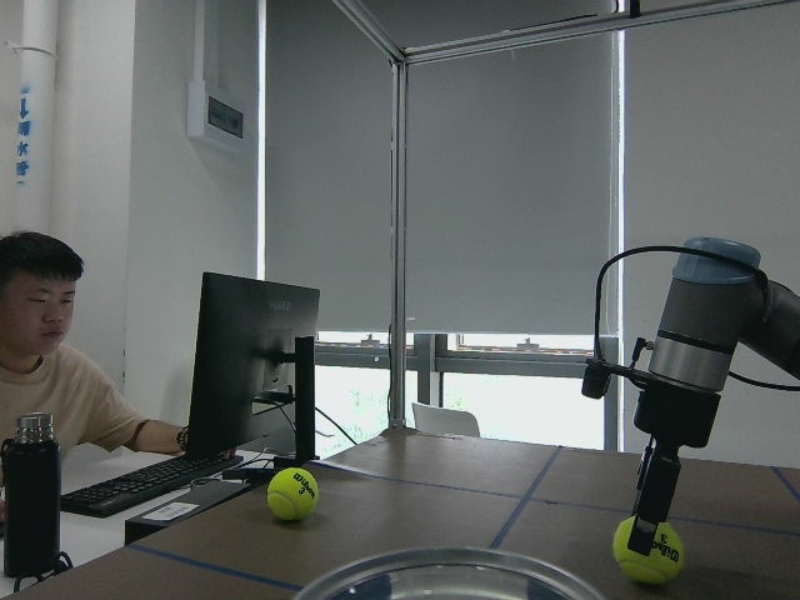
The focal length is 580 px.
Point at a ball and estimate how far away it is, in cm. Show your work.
Location: (293, 490)
Opposite edges: (266, 494), (318, 494)
Apparent size = 318 - 266 = 52 px
Physical size ≈ 6.8 cm
Depth = focal length * physical size / apparent size = 580 * 6.8 / 52 = 75.8 cm
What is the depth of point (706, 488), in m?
0.956
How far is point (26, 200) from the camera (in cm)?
215.3
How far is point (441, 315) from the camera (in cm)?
263.2
